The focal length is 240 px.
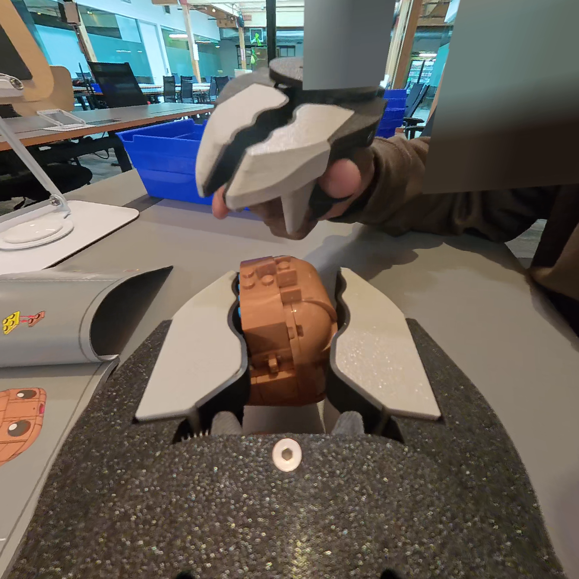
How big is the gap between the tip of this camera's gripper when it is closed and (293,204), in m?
0.039

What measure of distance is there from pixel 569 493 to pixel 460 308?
0.150 metres

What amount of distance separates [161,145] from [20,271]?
0.813 ft

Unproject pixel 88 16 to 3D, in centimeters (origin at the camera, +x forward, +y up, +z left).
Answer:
(482.0, 541.8, 398.8)

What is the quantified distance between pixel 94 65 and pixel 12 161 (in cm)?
178.7

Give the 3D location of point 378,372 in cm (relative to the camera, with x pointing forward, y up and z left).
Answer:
(7.1, -2.4, -2.6)

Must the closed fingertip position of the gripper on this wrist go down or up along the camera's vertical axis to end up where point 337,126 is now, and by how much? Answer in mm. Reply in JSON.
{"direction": "up", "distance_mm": 72}

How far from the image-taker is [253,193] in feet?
0.335

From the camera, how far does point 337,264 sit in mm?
307

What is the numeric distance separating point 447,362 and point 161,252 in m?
0.331

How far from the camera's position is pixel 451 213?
1.115 feet

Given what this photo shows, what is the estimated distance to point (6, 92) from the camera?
299 millimetres

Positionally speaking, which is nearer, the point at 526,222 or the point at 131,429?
the point at 131,429

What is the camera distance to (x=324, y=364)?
0.318ft

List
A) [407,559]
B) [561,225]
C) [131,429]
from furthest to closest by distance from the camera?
[561,225] → [131,429] → [407,559]

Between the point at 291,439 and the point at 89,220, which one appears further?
the point at 89,220

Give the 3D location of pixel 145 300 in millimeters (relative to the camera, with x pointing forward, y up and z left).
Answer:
(248, -12, 147)

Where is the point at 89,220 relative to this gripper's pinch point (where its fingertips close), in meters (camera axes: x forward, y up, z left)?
(0.225, 0.095, 0.304)

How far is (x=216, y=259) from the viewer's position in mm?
307

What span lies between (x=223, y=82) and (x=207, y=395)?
5.187 meters

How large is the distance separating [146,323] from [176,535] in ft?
0.713

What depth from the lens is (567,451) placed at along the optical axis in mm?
155

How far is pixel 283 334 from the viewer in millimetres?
90

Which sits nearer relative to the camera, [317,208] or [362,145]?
[362,145]

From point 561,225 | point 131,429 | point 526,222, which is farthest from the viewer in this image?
point 526,222

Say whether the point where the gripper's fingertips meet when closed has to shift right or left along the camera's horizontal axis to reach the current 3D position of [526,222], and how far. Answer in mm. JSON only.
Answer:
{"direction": "right", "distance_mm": 317}

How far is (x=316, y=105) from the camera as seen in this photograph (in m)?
0.134
